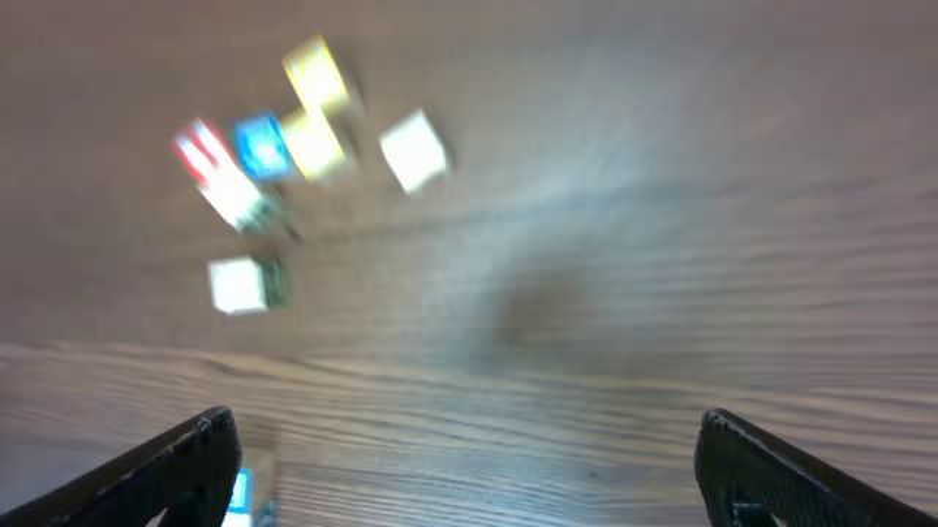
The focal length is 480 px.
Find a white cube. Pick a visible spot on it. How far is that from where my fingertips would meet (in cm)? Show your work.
Where the fingertips would meet: pixel (463, 435), depth ≈ 9.5 cm
White cube: pixel (415, 152), depth ≈ 27.6 cm
Ahead = object depth − fingertip depth = 27.6 − 9.5 = 18.1 cm
Right of the fingertips ≈ -2.8 cm
Down from the fingertips ≈ -9.8 cm
Distance = √(ahead² + right² + down²) = √(18.1² + (-2.8)² + (-9.8)²) = 20.8 cm
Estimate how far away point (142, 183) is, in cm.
34.4
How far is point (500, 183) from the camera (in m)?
0.298
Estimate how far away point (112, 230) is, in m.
0.349
